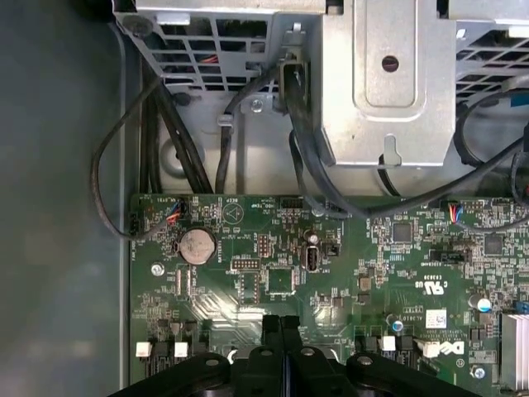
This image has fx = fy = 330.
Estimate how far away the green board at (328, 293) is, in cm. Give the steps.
Actual size ≈ 23.5 cm
Opposite edges: (130, 286), (514, 301)
Apparent size = √((514 - 130)² + (301 - 286)²) = 384 px
Depth = focal length · actual size / apparent size = 330 · 23.5 / 384 = 20.2 cm
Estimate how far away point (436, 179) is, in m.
0.213
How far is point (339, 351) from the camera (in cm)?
19.6
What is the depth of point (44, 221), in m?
0.115
